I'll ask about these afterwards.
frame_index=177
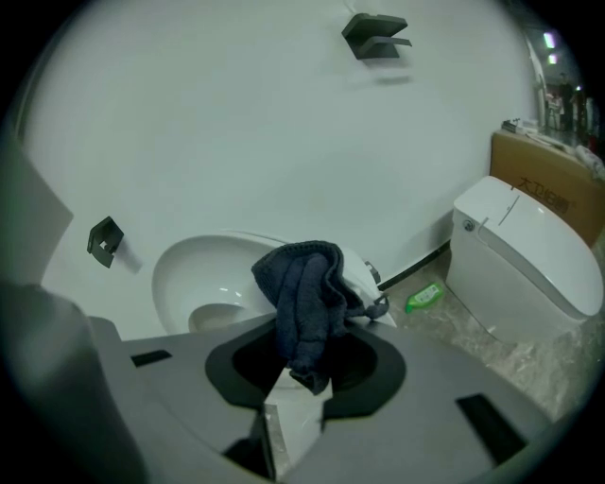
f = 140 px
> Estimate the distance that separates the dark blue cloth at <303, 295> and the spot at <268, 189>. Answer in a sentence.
Taking depth into account, the dark blue cloth at <303, 295> and the spot at <268, 189> are 14.0 inches apart.
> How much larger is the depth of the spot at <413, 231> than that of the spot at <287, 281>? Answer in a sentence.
The depth of the spot at <413, 231> minus the depth of the spot at <287, 281> comes out to 18.1 inches.
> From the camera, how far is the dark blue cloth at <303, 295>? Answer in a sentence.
The dark blue cloth at <303, 295> sits 3.5 inches from the camera.
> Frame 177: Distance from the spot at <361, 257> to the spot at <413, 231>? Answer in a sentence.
The estimated distance from the spot at <361, 257> to the spot at <413, 231> is 10.9 inches.
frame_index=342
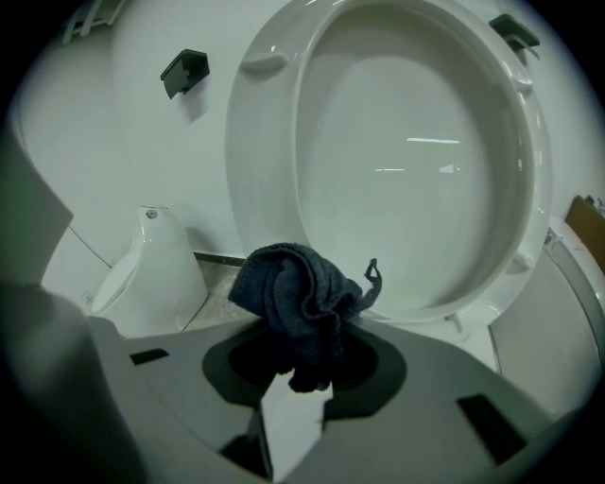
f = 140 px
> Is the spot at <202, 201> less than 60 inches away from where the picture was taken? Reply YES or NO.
YES.
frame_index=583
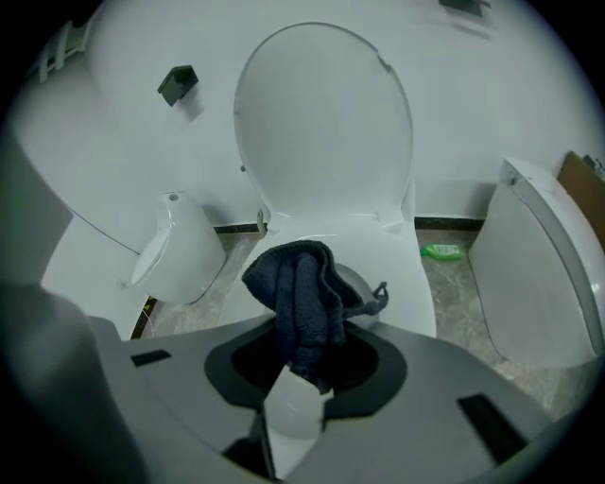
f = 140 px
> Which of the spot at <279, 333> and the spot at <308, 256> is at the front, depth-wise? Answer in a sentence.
In the comparison between the spot at <279, 333> and the spot at <308, 256>, the closer to the camera is the spot at <279, 333>.
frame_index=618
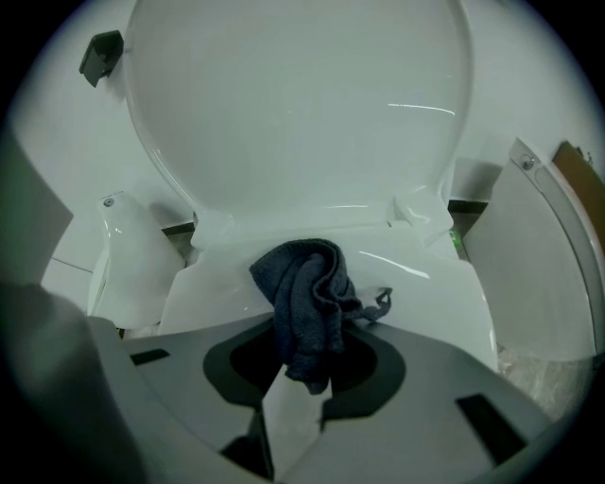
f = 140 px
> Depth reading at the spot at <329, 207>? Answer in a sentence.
Looking through the camera, the spot at <329, 207> is about 6.2 inches away.
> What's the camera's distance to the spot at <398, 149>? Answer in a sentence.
From the viewpoint of this photo, the spot at <398, 149> is 4.1 inches away.
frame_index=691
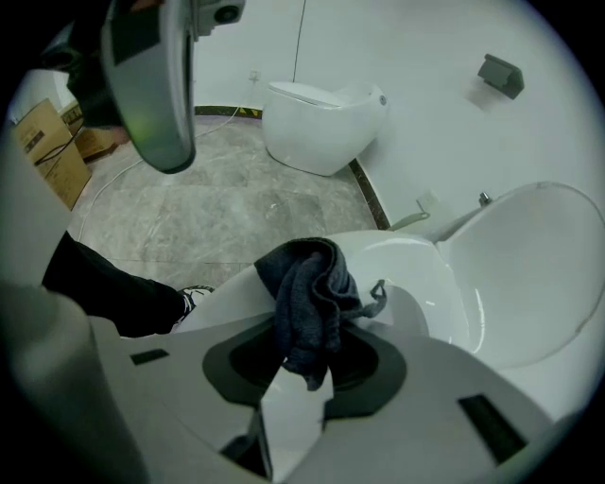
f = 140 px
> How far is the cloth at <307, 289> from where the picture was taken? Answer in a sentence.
In this image, the depth of the cloth at <307, 289> is roughly 3.6 inches.
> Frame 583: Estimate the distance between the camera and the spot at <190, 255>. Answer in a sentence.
The spot at <190, 255> lies at roughly 28.1 inches from the camera.
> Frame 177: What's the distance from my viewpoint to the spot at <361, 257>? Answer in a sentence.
The spot at <361, 257> is at a depth of 22.9 inches.
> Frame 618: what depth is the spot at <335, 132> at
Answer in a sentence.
Looking through the camera, the spot at <335, 132> is about 4.2 inches away.
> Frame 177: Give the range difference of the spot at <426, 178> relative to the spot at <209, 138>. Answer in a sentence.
Seen from the camera, the spot at <426, 178> lies further off than the spot at <209, 138> by about 5.8 inches.
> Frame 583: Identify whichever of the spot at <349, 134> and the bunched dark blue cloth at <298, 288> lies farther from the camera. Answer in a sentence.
Comparing the bunched dark blue cloth at <298, 288> and the spot at <349, 134>, the more distant object is the spot at <349, 134>.
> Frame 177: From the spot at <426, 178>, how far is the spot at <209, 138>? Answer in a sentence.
The spot at <426, 178> and the spot at <209, 138> sit about 28.7 inches from each other.
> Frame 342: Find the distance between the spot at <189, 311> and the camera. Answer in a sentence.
The distance between the lens and the spot at <189, 311> is 24.3 inches.
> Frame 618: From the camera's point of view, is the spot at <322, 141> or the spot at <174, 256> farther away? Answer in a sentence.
Given the spot at <174, 256> and the spot at <322, 141>, the farther one from the lens is the spot at <174, 256>.
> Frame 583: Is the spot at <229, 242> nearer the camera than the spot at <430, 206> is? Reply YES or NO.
NO.
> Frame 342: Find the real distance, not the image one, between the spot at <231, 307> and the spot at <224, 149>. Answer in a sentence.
The spot at <231, 307> and the spot at <224, 149> sit about 30.0 inches from each other.
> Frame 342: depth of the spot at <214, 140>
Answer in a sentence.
Looking through the camera, the spot at <214, 140> is about 17.2 inches away.
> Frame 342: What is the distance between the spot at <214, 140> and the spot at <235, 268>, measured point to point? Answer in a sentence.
The real-world distance between the spot at <214, 140> and the spot at <235, 268> is approximately 30.7 inches.
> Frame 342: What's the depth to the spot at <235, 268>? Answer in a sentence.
The spot at <235, 268> appears at a camera distance of 36.7 inches.
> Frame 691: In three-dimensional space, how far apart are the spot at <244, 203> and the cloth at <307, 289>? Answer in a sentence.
The estimated distance from the cloth at <307, 289> to the spot at <244, 203> is 25.6 inches.
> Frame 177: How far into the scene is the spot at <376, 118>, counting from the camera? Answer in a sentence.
The spot at <376, 118> appears at a camera distance of 12.0 inches.
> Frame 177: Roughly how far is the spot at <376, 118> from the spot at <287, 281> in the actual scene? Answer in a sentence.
In the real scene, the spot at <376, 118> and the spot at <287, 281> are separated by 19.1 inches, point to point.
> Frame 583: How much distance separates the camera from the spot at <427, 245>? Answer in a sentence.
The spot at <427, 245> lies at roughly 23.0 inches from the camera.
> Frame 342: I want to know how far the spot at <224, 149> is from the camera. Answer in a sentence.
The distance between the lens and the spot at <224, 149> is 17.9 inches.
